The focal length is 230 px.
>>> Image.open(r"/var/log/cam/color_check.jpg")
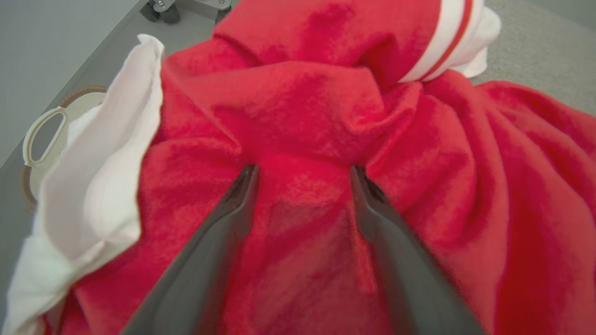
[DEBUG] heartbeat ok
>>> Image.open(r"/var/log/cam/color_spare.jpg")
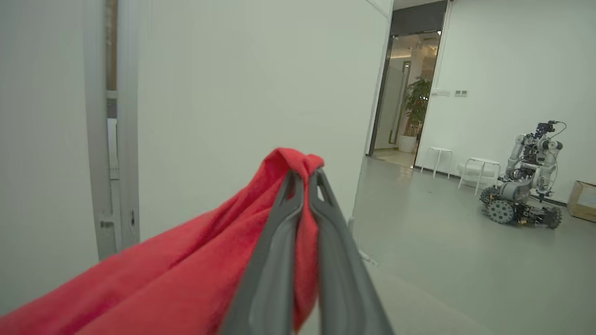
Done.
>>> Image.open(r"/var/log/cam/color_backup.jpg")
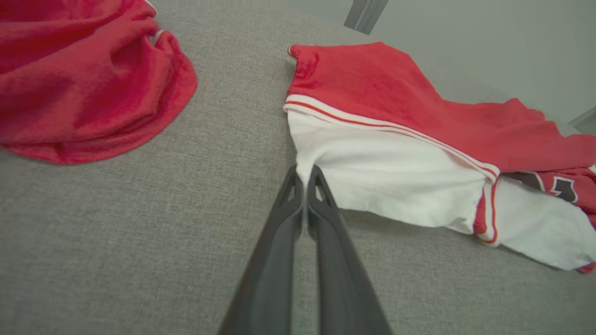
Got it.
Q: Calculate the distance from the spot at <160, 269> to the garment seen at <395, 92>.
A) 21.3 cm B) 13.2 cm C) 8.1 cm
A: A) 21.3 cm
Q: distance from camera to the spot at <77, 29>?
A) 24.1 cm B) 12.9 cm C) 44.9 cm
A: B) 12.9 cm
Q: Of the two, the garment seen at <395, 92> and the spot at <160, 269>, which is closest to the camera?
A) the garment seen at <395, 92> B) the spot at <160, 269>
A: B) the spot at <160, 269>
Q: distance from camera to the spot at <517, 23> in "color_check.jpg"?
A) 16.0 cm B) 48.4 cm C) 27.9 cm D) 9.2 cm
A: A) 16.0 cm
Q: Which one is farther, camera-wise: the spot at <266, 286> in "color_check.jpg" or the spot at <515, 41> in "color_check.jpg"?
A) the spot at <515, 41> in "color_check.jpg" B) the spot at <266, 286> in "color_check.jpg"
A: A) the spot at <515, 41> in "color_check.jpg"
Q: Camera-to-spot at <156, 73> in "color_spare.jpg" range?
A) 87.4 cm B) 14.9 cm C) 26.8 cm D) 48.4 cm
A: D) 48.4 cm
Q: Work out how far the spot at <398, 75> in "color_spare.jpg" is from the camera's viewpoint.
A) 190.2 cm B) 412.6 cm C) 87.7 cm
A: B) 412.6 cm
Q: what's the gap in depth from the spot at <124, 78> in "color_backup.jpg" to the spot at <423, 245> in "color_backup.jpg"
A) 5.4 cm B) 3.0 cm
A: B) 3.0 cm
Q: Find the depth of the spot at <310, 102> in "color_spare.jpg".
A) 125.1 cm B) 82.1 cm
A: B) 82.1 cm
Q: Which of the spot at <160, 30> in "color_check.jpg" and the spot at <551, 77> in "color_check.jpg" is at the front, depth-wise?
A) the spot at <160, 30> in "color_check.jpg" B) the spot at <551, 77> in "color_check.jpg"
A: B) the spot at <551, 77> in "color_check.jpg"
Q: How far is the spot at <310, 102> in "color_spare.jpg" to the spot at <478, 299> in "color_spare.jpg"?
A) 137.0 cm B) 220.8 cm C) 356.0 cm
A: A) 137.0 cm
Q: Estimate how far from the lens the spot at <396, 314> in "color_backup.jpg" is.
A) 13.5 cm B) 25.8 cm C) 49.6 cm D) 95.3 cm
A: A) 13.5 cm
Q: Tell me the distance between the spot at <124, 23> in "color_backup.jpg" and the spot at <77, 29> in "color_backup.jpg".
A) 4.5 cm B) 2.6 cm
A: B) 2.6 cm
